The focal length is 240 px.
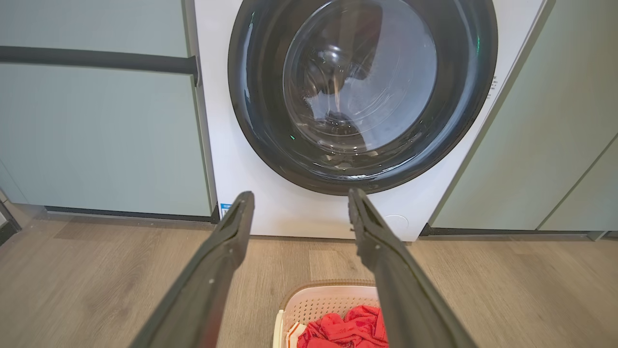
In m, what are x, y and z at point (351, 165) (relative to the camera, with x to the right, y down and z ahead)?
(0.101, -0.003, 0.544)

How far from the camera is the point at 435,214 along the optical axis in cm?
70.8

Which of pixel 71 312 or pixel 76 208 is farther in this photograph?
pixel 76 208

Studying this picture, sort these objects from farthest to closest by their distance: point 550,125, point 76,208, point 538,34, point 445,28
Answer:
point 76,208, point 550,125, point 538,34, point 445,28

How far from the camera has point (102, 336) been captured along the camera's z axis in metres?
0.471

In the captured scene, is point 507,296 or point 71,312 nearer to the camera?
point 71,312

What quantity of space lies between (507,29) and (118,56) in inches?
28.06

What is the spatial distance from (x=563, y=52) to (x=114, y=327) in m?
1.118

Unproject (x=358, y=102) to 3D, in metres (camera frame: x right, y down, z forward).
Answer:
(0.107, -0.137, 0.499)

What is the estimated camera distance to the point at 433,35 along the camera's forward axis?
0.403 m

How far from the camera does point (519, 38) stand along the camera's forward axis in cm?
42.8

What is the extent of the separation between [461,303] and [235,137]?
73.2cm

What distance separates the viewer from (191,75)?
44.1 cm

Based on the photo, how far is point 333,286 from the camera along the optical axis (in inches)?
18.62

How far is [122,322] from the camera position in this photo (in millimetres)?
499

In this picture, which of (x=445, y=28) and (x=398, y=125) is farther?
(x=398, y=125)

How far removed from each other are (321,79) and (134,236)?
69.6 cm

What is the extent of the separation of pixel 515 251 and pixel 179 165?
112.0cm

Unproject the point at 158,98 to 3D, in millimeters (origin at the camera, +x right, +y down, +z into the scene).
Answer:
(-296, -136, 464)

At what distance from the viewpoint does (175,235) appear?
0.708 meters

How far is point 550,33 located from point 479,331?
69.1cm

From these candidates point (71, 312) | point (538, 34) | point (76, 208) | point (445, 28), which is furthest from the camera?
point (76, 208)

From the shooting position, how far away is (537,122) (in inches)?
21.65
